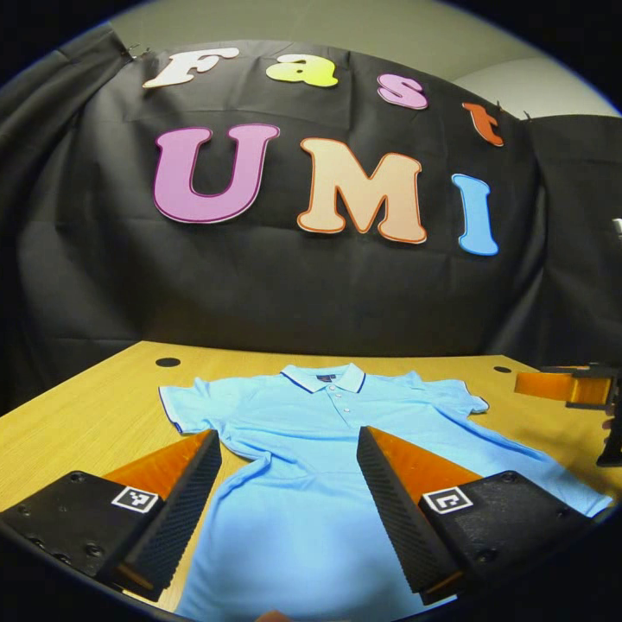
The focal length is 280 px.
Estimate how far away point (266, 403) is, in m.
0.399
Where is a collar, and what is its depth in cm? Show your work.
Pixel: (349, 381)
Opposite edges: (288, 378), (364, 378)
Size in the image = 364 - 288 = 76 px
Real size ≈ 14.6 cm
Distance = focal length · real size / size in the image = 280 · 14.6 / 76 = 53.8 cm
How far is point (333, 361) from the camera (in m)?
0.631
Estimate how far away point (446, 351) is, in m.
0.660
